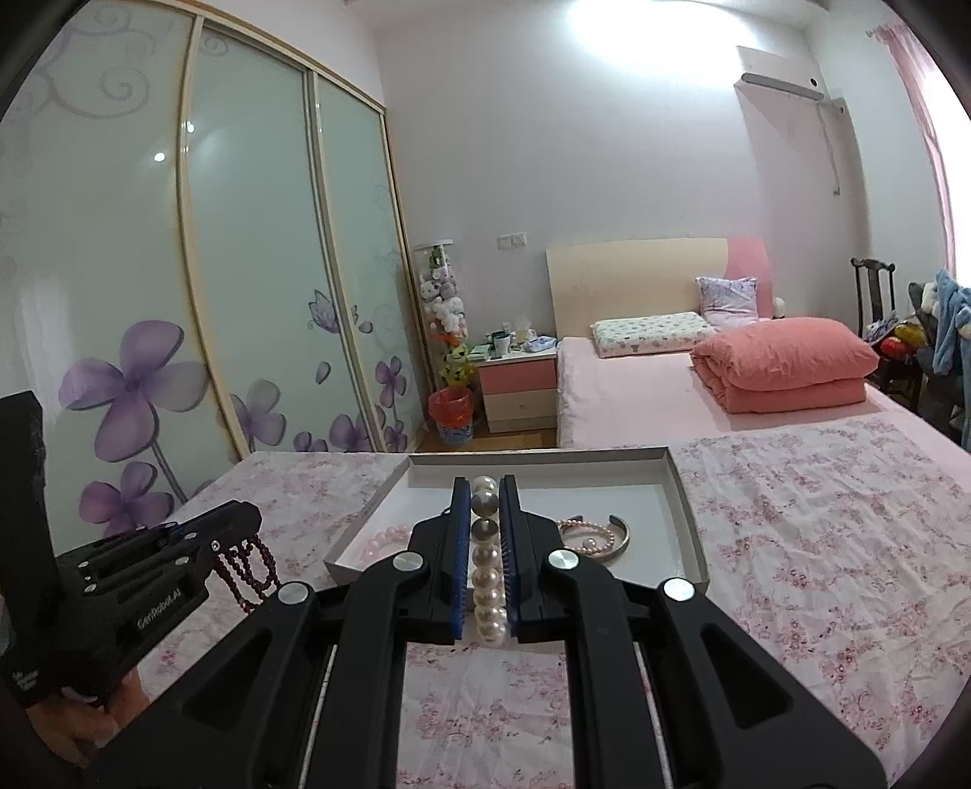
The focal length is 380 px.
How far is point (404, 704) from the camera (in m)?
0.189
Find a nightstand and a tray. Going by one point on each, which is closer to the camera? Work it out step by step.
Nightstand: at (517, 385), depth ≈ 212.9 cm
Tray: at (635, 486), depth ≈ 38.8 cm
Compare the depths: 38.8 < 212.9
Closer to the camera: tray
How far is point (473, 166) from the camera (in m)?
2.064
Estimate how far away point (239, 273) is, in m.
1.014
